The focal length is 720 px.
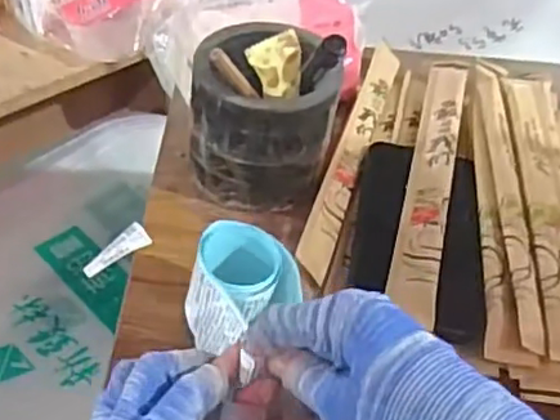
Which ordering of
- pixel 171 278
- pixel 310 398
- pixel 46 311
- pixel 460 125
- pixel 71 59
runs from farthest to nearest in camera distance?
pixel 71 59
pixel 46 311
pixel 460 125
pixel 171 278
pixel 310 398

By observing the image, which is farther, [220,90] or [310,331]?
[220,90]

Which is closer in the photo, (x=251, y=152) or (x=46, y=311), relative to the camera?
(x=251, y=152)

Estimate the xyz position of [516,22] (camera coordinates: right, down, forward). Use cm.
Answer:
(39.3, -31.2, 137.4)

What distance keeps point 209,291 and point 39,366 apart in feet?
1.337

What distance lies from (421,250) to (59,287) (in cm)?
48.1

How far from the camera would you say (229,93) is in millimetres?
462

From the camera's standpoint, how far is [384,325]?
0.317 metres

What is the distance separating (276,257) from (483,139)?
22.3 cm

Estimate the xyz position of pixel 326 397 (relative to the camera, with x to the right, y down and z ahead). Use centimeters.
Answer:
(2.0, 8.2, 31.5)

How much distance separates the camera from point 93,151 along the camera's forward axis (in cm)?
99.4

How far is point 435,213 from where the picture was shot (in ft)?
1.648

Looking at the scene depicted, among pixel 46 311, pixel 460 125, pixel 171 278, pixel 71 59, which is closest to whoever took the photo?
pixel 171 278

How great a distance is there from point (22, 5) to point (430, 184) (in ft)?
2.275

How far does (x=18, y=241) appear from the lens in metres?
0.836

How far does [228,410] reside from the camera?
1.129 feet

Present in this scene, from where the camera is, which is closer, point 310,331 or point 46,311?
point 310,331

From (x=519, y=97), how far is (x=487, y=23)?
811 mm

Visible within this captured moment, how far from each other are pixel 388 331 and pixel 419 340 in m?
0.013

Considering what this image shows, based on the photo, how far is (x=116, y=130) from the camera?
1.040 meters

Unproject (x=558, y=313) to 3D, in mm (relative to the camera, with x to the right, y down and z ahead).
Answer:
(159, 63, 450)

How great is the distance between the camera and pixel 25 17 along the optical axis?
981 millimetres

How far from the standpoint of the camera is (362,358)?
1.016 ft
